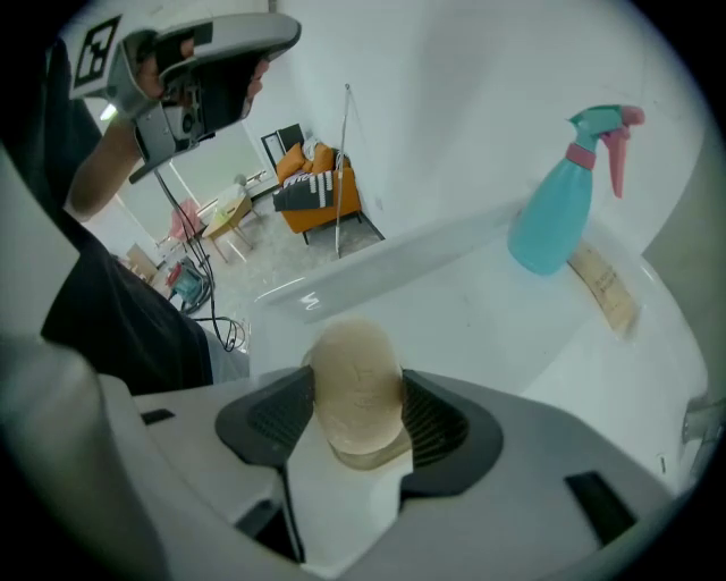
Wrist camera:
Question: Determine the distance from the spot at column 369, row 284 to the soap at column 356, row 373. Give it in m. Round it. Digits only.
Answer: 0.12

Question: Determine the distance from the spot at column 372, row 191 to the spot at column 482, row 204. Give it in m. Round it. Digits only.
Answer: 0.85

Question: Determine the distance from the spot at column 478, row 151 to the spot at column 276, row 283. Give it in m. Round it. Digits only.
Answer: 1.55

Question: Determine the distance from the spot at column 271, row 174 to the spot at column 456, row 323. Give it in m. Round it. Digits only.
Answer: 3.84

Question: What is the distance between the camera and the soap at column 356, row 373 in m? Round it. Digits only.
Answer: 0.09

